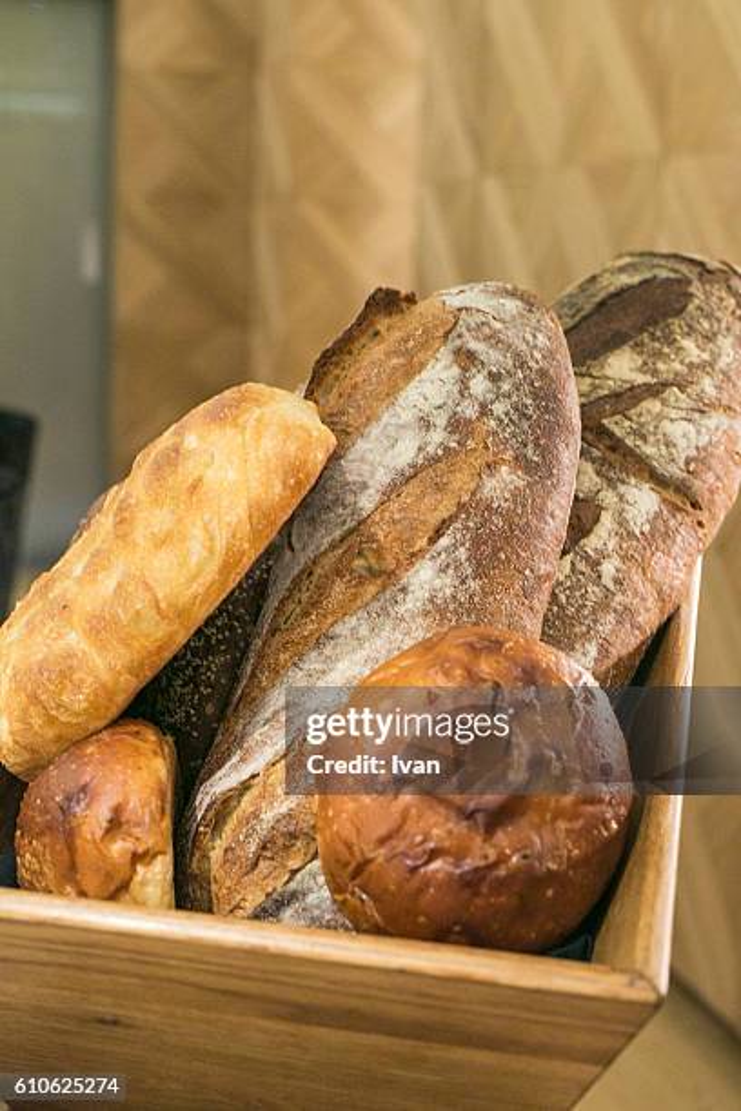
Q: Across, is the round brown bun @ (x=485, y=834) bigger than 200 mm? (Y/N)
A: N.
